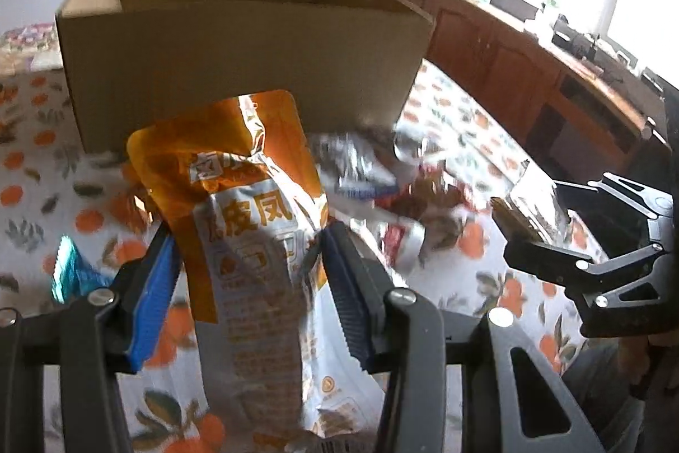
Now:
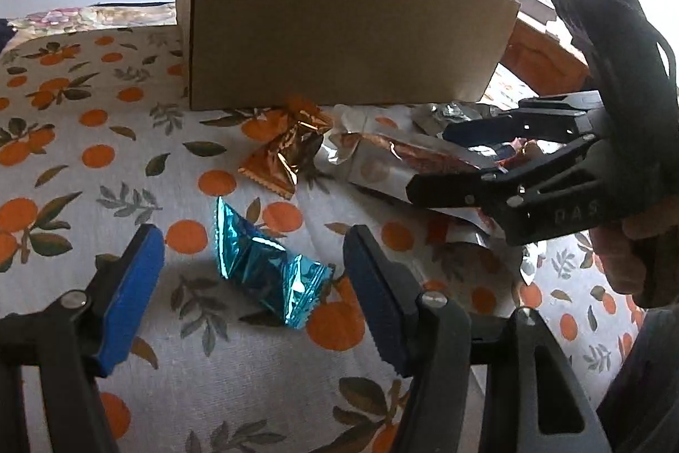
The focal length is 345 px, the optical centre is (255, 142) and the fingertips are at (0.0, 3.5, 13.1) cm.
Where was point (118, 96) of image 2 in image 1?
[35, 139]
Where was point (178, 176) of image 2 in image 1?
[63, 214]
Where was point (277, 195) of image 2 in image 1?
[132, 232]
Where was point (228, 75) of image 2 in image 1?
[108, 126]
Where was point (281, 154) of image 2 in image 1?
[139, 198]
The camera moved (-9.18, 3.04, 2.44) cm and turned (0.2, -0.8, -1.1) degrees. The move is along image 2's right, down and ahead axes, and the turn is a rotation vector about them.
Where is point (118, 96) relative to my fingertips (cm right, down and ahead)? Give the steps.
Match in image 1: (35, 139)
Lens distortion: too large to triangulate
Depth by eye ≈ 24.5 cm
Right of the camera ≈ -10.4 cm
Down from the camera ≈ -3.5 cm
Offset = (right, down, depth) - fingertips = (-10.4, -3.5, 24.5) - (0.0, 3.5, 13.1) = (-10.4, -7.0, 11.4) cm
If I closed now, would that point be between the fingertips? no
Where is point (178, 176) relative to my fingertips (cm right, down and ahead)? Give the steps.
Match in image 1: (63, 214)
Lens distortion: too large to triangulate
Depth by eye ≈ 19.2 cm
Right of the camera = (x - centre x) * depth / focal length = (178 - 255) * 19.2 / 345 = -4.3 cm
Down from the camera = (y - centre y) * depth / focal length = (176 - 142) * 19.2 / 345 = 1.9 cm
Offset = (right, down, depth) - fingertips = (-4.3, 1.9, 19.2) - (0.0, 3.5, 13.1) = (-4.3, -1.6, 6.1) cm
If I closed now, would that point be between the fingertips? no
